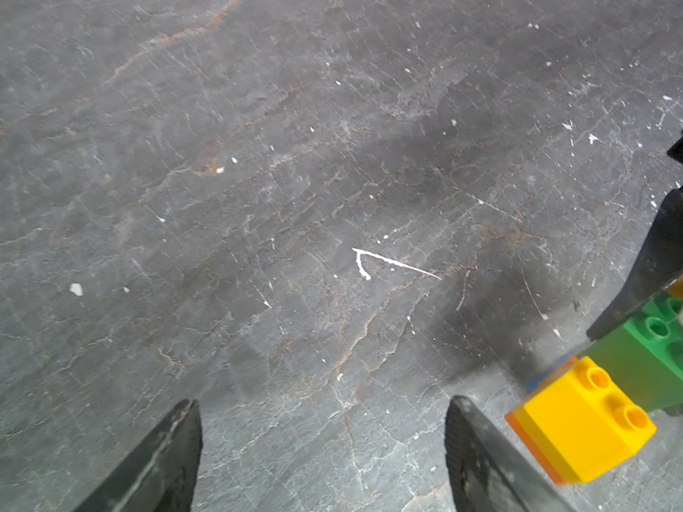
please estimate depth for point (40,509)
(Unit: m)
Answer: Roughly 0.202 m.
Verify: point (380,68) has smaller depth from the camera than point (259,433).
Answer: Nope.
Depth of point (390,220) minus depth of point (437,491), in m?
Answer: Roughly 0.054 m.
depth from camera for point (73,180)
(Unit: m)
Answer: Roughly 0.263 m.
Guess how far point (195,268) is from the lens. (Unit: m)
Answer: Roughly 0.254 m.
I'd like to know the distance between point (40,509) and point (380,68). (Unit: m)
Answer: Roughly 0.393 m.
